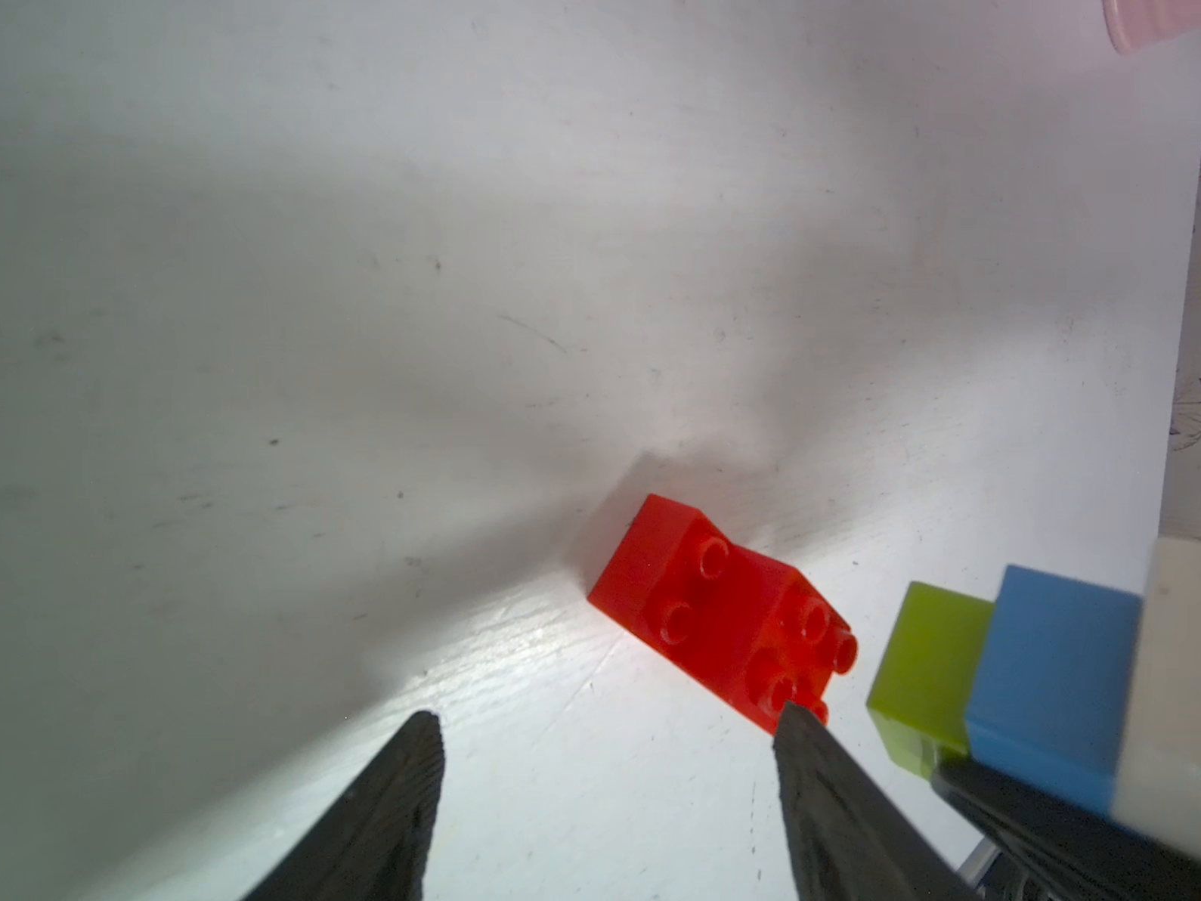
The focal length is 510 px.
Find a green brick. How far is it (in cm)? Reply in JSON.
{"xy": [924, 675], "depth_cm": 11.6}
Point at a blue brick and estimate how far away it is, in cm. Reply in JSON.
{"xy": [1050, 682], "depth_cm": 9.6}
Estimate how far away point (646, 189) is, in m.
0.122
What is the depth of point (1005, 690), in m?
0.099
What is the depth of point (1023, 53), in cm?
22.0
